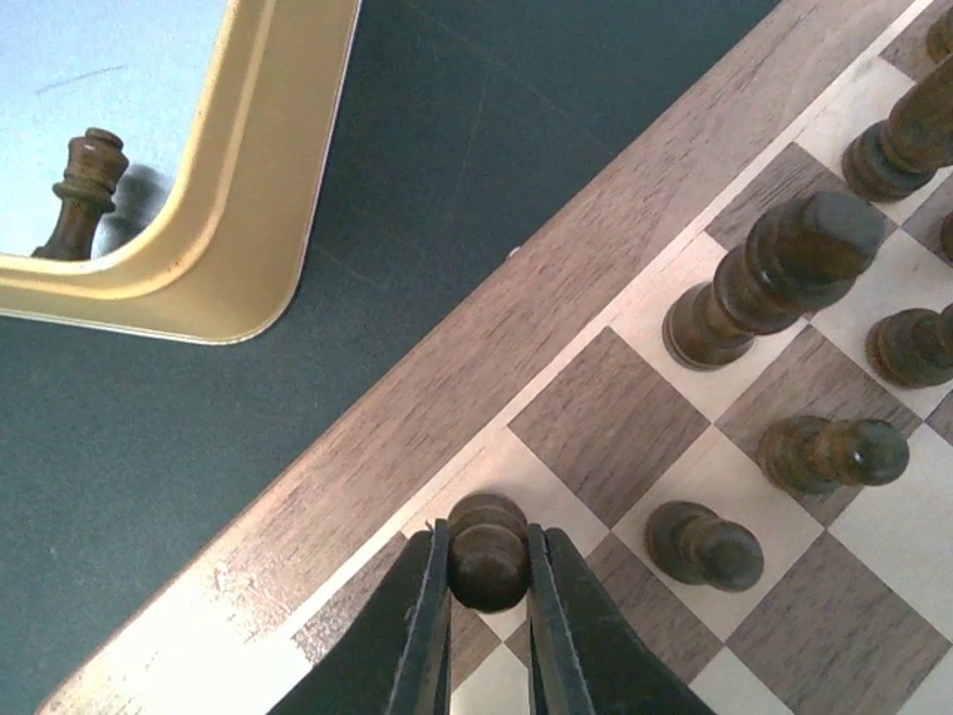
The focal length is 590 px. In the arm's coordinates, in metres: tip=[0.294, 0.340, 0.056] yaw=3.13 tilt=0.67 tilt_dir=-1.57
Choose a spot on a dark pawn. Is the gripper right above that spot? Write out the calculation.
Dark pawn: at (696, 547)
Spot straight below the gripper: (487, 562)
Error right in the image ≈ 0.033 m
Error up in the image ≈ 0.003 m
Image right, in the arm's axes = (cos(yaw), sin(yaw)) = (cos(3.13), sin(3.13)) = (-1.000, 0.012)
Image up, in the arm's axes = (-sin(yaw), cos(yaw)) = (-0.012, -1.000)
Move = error right × image right + error up × image up = 0.033 × (-1.000, 0.012) + 0.003 × (-0.012, -1.000) = (-0.033, -0.003) m
New position = tip + move = (0.294, 0.340) + (-0.033, -0.003) = (0.261, 0.337) m
Length of the move = √((-0.033)² + (-0.003)²) = 0.033 m
Lined up (within 0.02 m)? 0.033 ≥ 0.02, so no
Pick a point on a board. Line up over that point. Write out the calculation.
Board: at (600, 431)
Spot straight below the gripper: (487, 562)
Error right in the image ≈ 0.024 m
Error up in the image ≈ 0.024 m
Image right, in the arm's axes = (cos(yaw), sin(yaw)) = (cos(3.13), sin(3.13)) = (-1.000, 0.012)
Image up, in the arm's axes = (-sin(yaw), cos(yaw)) = (-0.012, -1.000)
Move = error right × image right + error up × image up = 0.024 × (-1.000, 0.012) + 0.024 × (-0.012, -1.000) = (-0.024, -0.024) m
New position = tip + move = (0.294, 0.340) + (-0.024, -0.024) = (0.270, 0.316) m
Length of the move = √((-0.024)² + (-0.024)²) = 0.034 m
Lined up before the move (within 0.02 m)? 0.034 ≥ 0.02, so no
